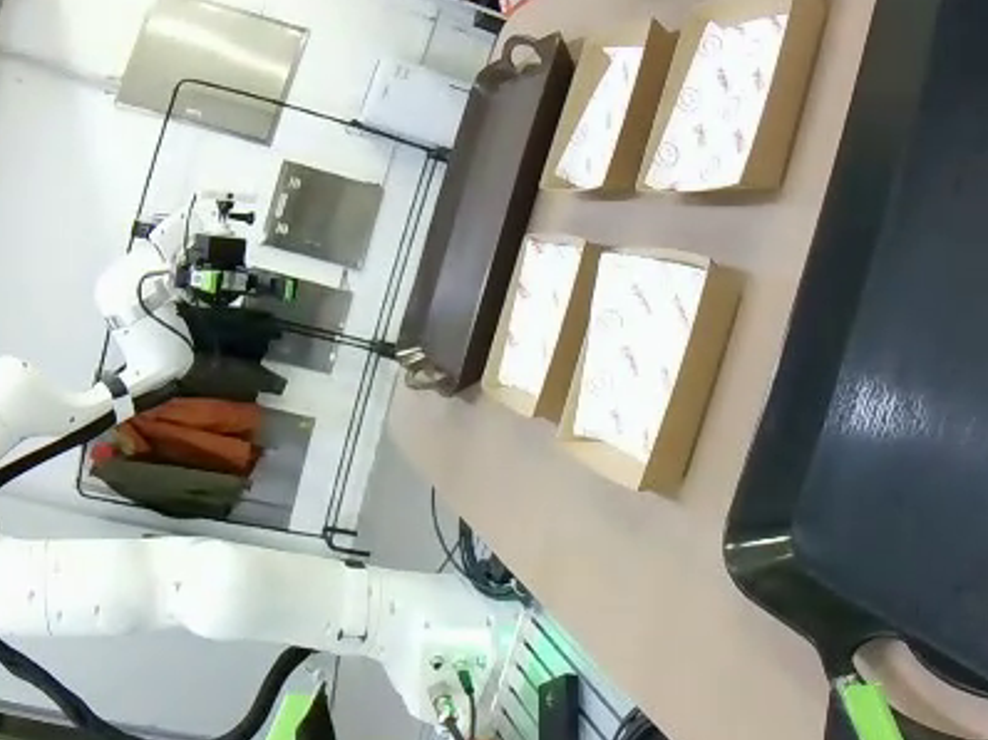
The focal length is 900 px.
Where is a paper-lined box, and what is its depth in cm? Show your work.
Location: (539, 338)
Opposite edges: (518, 410), (569, 239)
Apparent size = √((569 - 518)² + (410 - 239)²) = 178 px
Physical size ≈ 14.7 cm
Distance = focal length · physical size / apparent size = 900 · 14.7 / 178 = 74.3 cm
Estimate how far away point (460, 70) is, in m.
4.012
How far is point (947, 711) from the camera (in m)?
0.321
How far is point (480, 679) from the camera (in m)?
1.047
